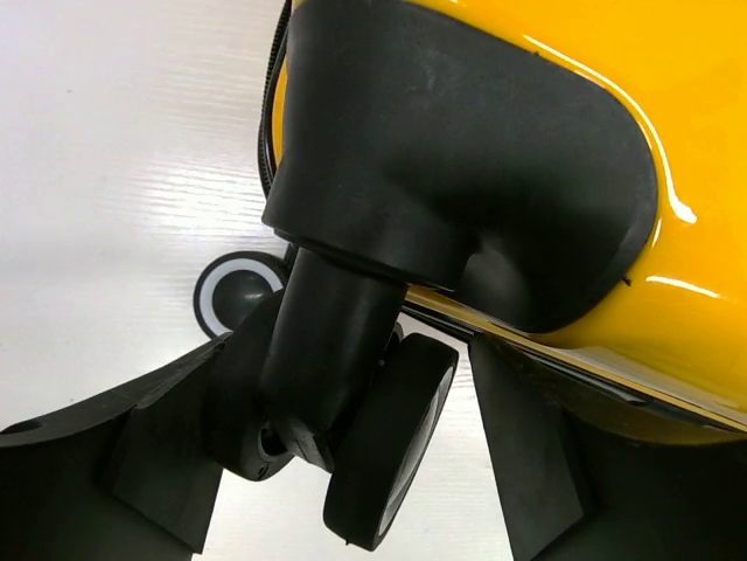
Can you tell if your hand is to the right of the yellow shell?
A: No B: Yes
A
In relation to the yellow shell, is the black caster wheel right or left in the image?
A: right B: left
B
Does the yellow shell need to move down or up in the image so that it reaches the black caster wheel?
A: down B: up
A
